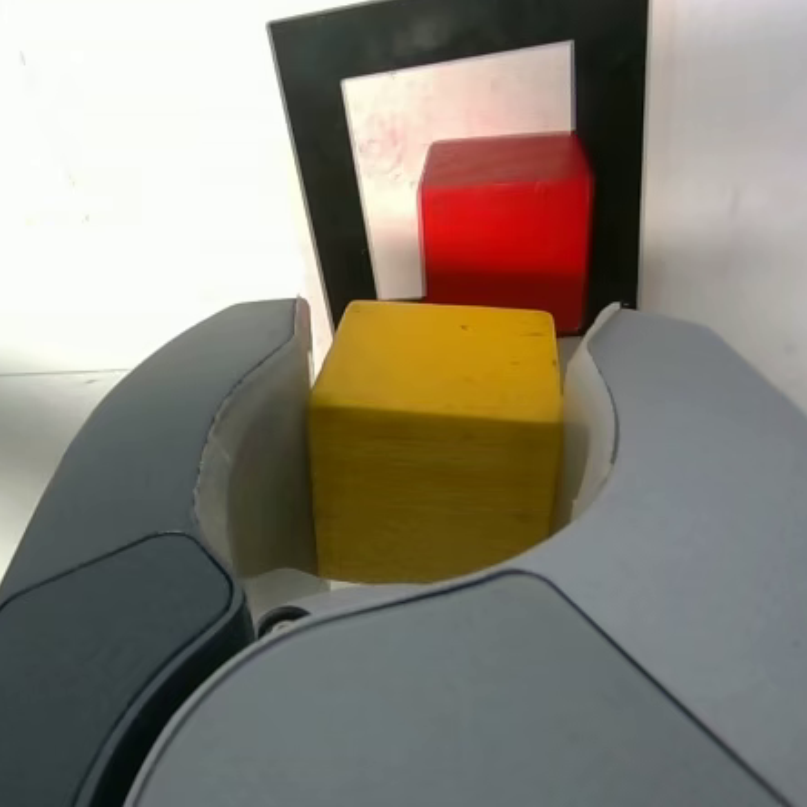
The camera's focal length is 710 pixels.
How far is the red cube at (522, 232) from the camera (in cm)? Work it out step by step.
Real span ≈ 3.9 cm
Opposite edges: (421, 229), (590, 234)
Apparent span = √((590 − 421)² + (234 − 229)²) = 169 px
Depth = focal length × real span / apparent span = 710 × 3.9 / 169 = 16.4 cm
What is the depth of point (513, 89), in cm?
19.0
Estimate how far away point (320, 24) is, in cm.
19.2
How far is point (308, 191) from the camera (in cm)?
22.0
